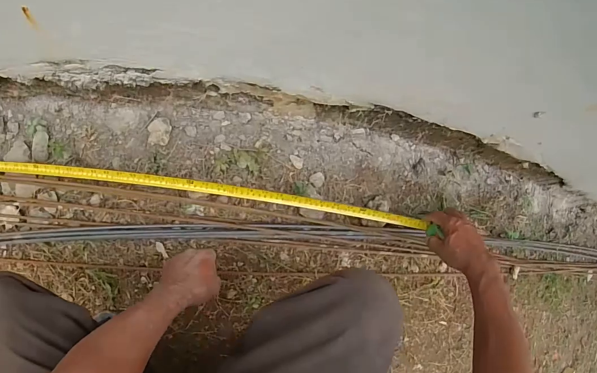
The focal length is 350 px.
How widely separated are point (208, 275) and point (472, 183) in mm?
698

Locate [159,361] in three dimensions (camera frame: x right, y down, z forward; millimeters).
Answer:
(-275, 358, 611)

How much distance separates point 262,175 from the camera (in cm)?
70.0

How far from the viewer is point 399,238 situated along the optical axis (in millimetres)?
768

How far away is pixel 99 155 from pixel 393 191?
63.8 cm

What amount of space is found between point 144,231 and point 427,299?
689mm

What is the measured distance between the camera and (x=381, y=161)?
764 millimetres

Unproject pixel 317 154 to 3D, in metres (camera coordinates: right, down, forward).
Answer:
(0.041, -0.066, 0.724)

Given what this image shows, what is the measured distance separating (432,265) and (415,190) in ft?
0.616

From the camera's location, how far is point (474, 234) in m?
0.534

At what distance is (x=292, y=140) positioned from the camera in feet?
2.323

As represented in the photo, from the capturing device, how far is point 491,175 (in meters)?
0.856

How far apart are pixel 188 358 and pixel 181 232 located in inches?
10.49

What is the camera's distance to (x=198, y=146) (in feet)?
2.188

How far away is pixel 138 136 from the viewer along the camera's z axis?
63.9 cm

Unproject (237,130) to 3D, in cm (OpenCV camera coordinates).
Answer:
(-11.6, -11.3, 68.5)

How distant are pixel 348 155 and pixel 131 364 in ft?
1.886

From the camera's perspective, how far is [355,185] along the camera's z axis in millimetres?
750
